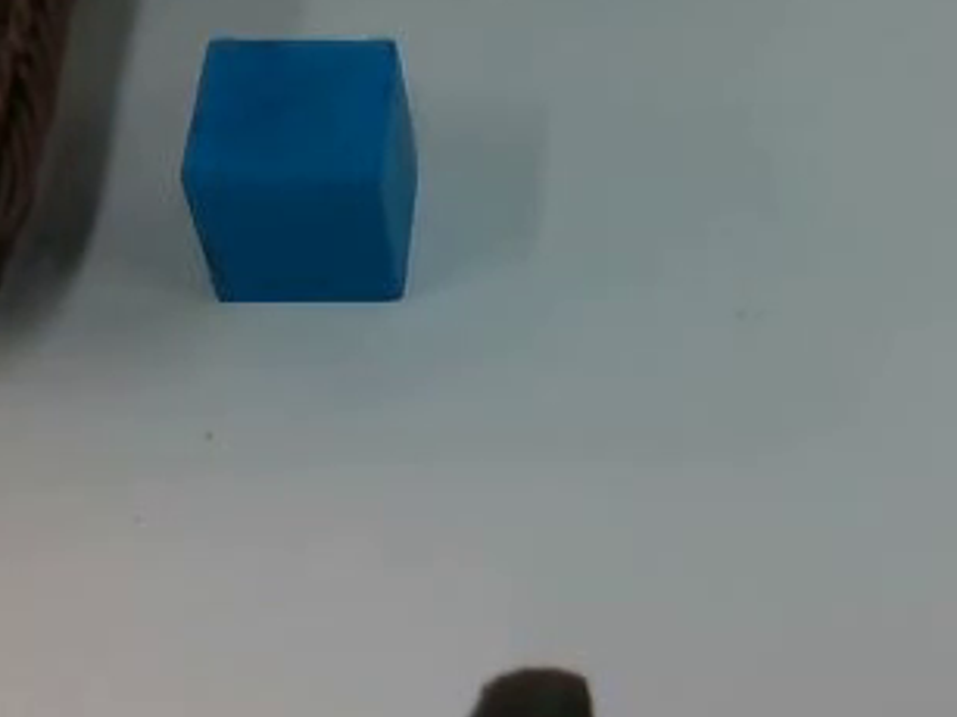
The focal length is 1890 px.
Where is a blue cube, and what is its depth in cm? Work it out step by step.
Location: (303, 173)
Opposite edges: (299, 38), (299, 300)
Span in pixels = 300 − 38 = 262 px
Actual span ≈ 6.8 cm
Distance from the camera = focal length × actual span ÷ span in pixels = 1890 × 6.8 ÷ 262 = 49.1 cm
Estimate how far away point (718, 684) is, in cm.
42.8
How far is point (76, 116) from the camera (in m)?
0.546
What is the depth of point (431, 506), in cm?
46.0
